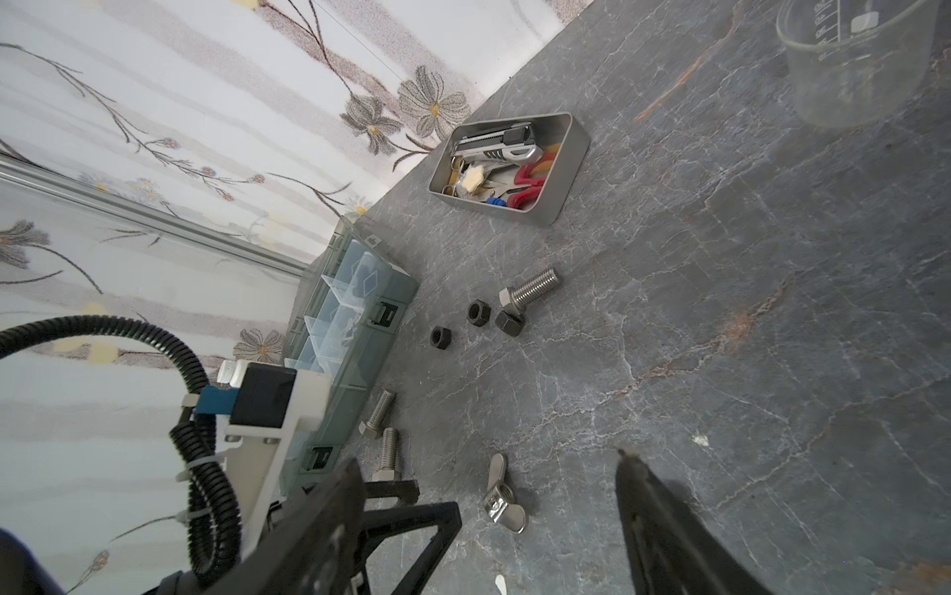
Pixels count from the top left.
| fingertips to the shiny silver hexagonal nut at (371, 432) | 32.0 cm |
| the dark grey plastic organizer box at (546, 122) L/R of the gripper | right |
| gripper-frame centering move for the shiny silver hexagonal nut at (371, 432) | left: 12.5 cm, down: 21.4 cm |
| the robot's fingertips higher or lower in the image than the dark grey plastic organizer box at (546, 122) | lower |
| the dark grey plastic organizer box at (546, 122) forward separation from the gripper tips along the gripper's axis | 27.6 cm |
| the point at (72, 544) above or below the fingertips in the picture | below |
